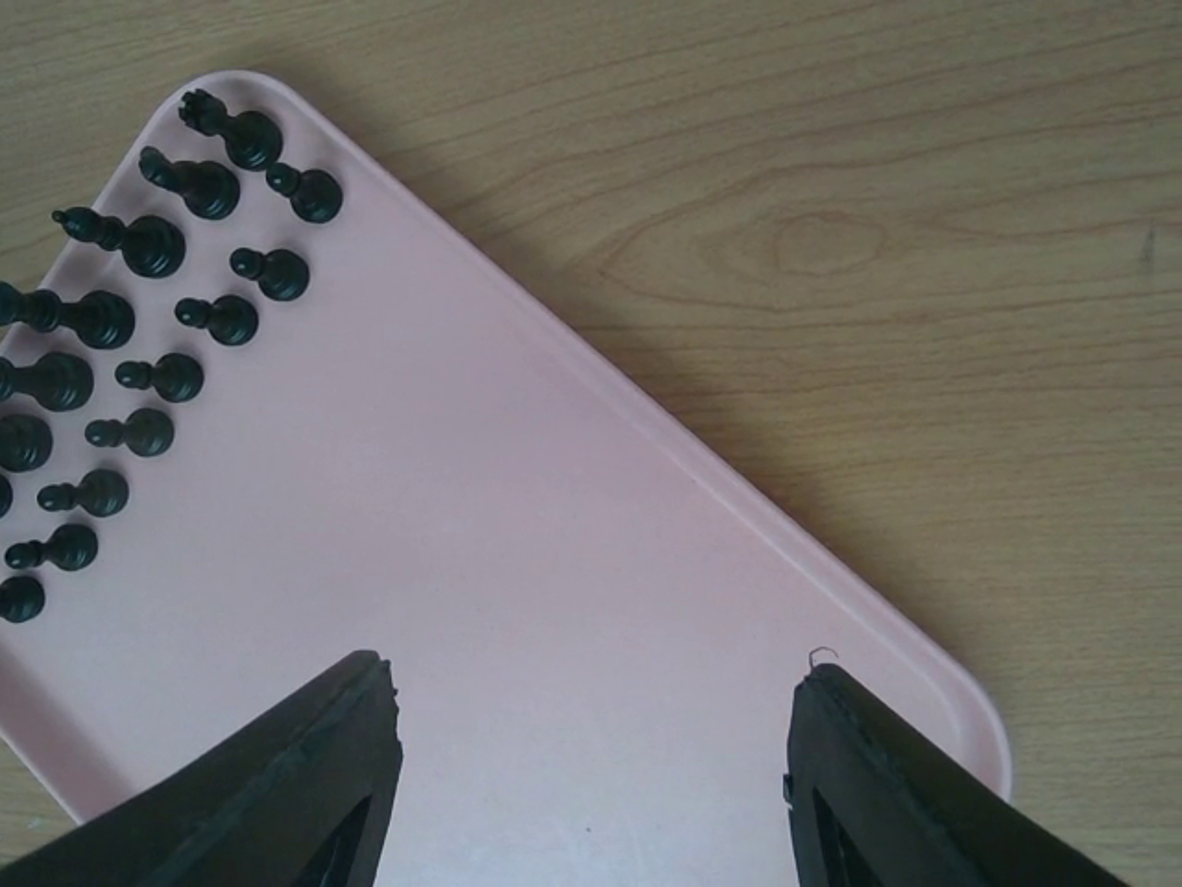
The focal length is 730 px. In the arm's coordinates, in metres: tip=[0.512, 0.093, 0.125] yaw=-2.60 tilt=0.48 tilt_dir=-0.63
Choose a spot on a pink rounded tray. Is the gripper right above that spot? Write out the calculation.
Pink rounded tray: pixel (416, 475)
Spot straight below the gripper: (679, 563)
Offset right in the picture: about -0.079 m
Offset up in the picture: about 0.023 m
Picture right, in the arm's axes = (cos(yaw), sin(yaw)) = (cos(-2.60), sin(-2.60)) = (-0.857, -0.516)
Picture up, in the arm's axes = (-sin(yaw), cos(yaw)) = (0.516, -0.857)
Move = offset right * picture right + offset up * picture up = -0.079 * (-0.857, -0.516) + 0.023 * (0.516, -0.857) = (0.080, 0.021) m
Goal = tip + move = (0.512, 0.093) + (0.080, 0.021) = (0.592, 0.114) m
Length of the move = sqrt(0.080^2 + 0.021^2) = 0.083 m
Lined up (within 0.02 m)? 0.083 >= 0.02, so no
